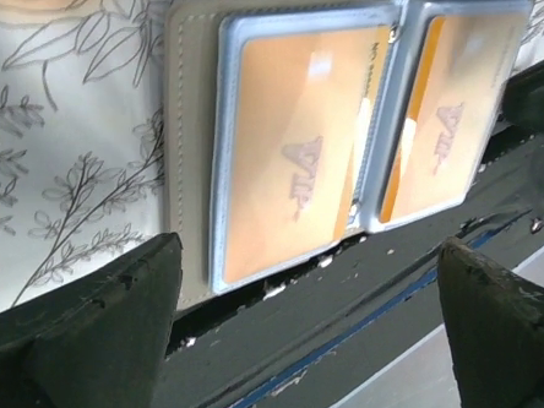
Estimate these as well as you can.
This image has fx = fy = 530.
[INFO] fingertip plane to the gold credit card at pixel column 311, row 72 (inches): 1.6
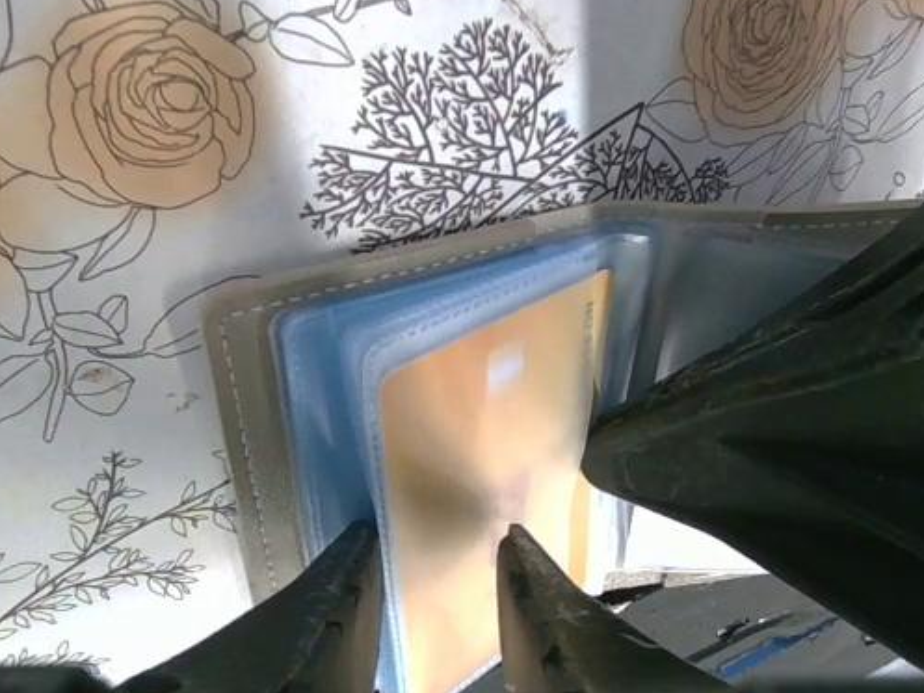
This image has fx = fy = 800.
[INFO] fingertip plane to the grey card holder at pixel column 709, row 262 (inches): 1.6
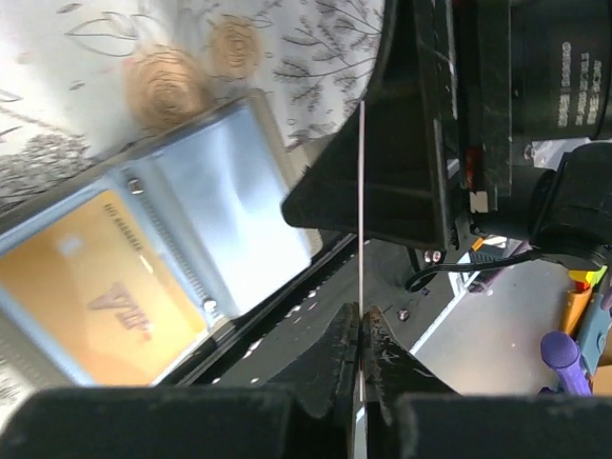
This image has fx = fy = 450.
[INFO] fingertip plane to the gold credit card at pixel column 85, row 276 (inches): 1.3
